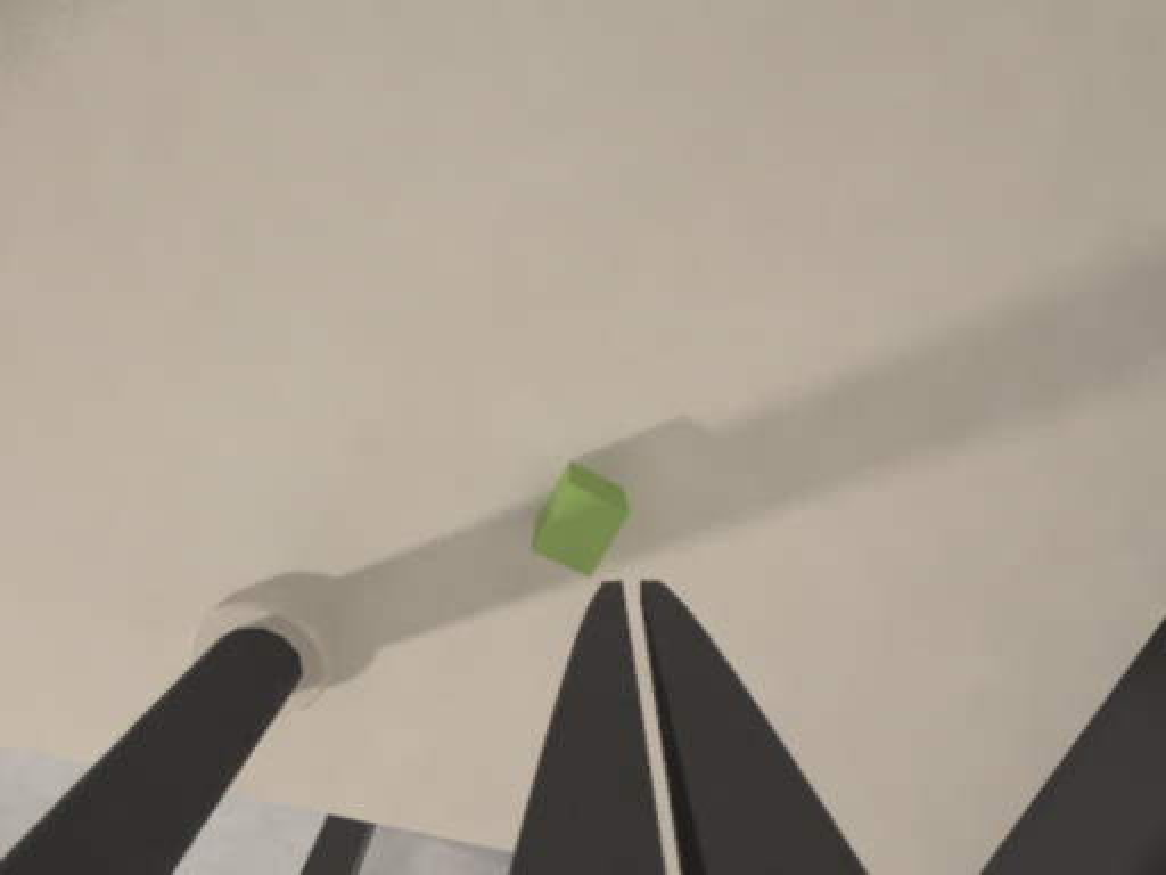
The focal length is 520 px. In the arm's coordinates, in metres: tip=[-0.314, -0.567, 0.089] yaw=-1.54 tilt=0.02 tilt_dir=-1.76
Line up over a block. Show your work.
Block: at (579, 520)
Going straight down, the gripper lands at: (598, 419)
Error right in the image ≈ -0.014 m
Error up in the image ≈ -0.049 m
Image right, in the arm's axes = (cos(yaw), sin(yaw)) = (cos(-1.54), sin(-1.54)) = (0.031, -1.000)
Image up, in the arm's axes = (-sin(yaw), cos(yaw)) = (1.000, 0.031)
Move = error right · image right + error up · image up = -0.014 · (0.031, -1.000) + (-0.049) · (1.000, 0.031) = (-0.049, 0.012) m
Target = tip + move = (-0.314, -0.567) + (-0.049, 0.012) = (-0.363, -0.555) m
Length of the move = √((-0.049)² + 0.012²) = 0.050 m
Lined up before the move (within 0.02 m)? 0.050 ≥ 0.02, so no
